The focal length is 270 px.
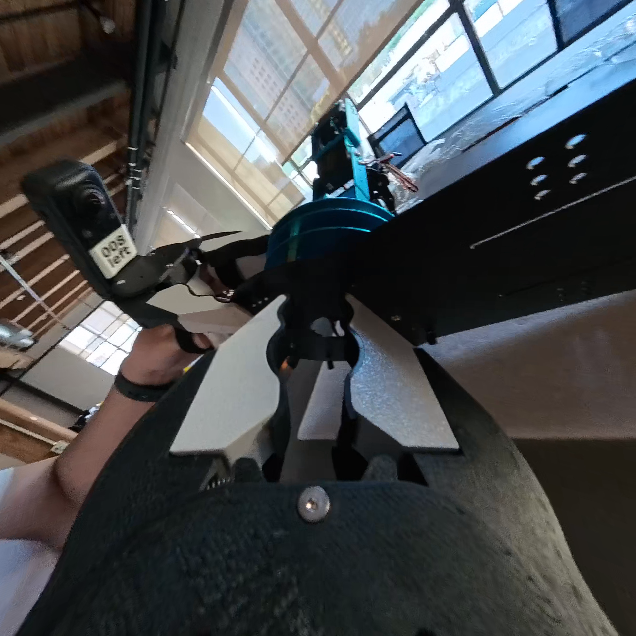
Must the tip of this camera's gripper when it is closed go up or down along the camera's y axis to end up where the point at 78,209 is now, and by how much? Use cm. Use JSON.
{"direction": "up", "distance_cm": 6.1}

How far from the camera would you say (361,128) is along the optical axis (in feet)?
10.947

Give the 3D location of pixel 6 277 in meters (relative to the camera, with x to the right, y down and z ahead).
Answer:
(-5.047, -0.653, 4.327)

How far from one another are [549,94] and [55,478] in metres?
0.788

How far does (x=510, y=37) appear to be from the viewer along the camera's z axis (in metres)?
2.341

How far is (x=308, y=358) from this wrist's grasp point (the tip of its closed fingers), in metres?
0.120

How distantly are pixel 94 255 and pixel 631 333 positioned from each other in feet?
1.126

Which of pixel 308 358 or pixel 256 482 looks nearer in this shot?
pixel 256 482

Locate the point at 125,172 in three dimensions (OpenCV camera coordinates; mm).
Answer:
(-3236, -2442, 4475)

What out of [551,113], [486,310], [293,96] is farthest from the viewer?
[293,96]

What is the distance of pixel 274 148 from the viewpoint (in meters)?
4.037

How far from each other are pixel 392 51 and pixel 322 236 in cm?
373.1

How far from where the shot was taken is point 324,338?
22.2 cm

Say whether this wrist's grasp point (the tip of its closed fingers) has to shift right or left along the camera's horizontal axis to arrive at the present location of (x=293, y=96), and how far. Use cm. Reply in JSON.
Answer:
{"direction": "left", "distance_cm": 31.1}

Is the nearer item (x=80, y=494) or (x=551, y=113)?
(x=80, y=494)

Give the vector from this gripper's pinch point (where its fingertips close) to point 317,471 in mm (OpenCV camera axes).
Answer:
(1, 142, 72)

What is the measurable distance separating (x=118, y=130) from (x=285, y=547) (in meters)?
5.329

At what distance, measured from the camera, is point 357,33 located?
2.699m

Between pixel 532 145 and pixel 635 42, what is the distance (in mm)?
456

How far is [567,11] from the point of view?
145.2cm

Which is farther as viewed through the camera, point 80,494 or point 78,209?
point 80,494

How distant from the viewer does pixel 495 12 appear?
226.3 centimetres

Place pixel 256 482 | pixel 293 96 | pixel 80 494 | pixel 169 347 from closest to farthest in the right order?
1. pixel 256 482
2. pixel 169 347
3. pixel 80 494
4. pixel 293 96

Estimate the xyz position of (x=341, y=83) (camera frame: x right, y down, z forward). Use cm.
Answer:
(26.6, -269.9, 307.8)

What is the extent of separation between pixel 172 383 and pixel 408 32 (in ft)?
12.276

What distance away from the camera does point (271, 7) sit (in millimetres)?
2799

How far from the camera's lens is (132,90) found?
300.7 cm
